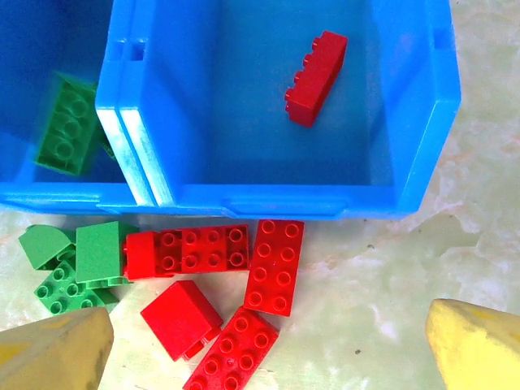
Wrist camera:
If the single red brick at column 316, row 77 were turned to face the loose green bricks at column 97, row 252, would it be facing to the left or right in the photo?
left
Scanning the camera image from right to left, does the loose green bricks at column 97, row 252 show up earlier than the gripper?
no
